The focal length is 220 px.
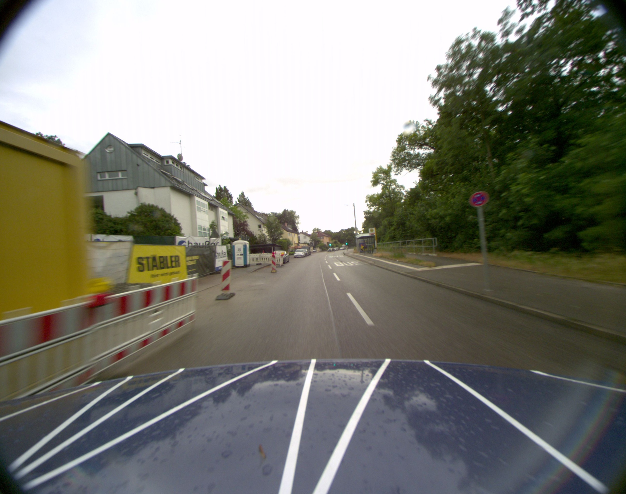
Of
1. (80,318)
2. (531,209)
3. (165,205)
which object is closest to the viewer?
(80,318)

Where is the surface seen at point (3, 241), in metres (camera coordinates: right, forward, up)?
(-2.98, 2.11, 0.08)

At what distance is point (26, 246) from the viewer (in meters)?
2.28

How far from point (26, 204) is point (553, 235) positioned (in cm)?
1521

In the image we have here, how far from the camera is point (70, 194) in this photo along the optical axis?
2668mm

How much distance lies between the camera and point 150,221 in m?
18.6

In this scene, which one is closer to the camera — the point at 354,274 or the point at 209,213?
the point at 354,274

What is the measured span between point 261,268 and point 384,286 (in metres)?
11.7

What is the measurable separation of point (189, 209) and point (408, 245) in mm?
24314

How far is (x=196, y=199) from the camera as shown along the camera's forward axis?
25289mm

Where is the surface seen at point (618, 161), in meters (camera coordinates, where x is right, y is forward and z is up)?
(10.13, 7.33, 2.94)

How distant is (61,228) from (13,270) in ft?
2.03

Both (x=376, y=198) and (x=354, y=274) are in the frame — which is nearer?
(x=354, y=274)

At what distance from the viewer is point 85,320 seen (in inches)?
94.2

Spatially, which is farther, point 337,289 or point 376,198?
point 376,198

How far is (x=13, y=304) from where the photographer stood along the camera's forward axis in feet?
7.09

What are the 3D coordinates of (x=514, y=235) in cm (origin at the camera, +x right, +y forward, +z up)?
(967, 1063, 66)

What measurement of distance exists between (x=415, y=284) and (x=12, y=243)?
1001 centimetres

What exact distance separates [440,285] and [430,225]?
552 inches

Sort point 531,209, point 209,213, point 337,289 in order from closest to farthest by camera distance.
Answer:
point 337,289, point 531,209, point 209,213

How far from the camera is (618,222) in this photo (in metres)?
7.74

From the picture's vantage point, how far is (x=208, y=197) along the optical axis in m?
30.0

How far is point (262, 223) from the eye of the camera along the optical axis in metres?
52.6
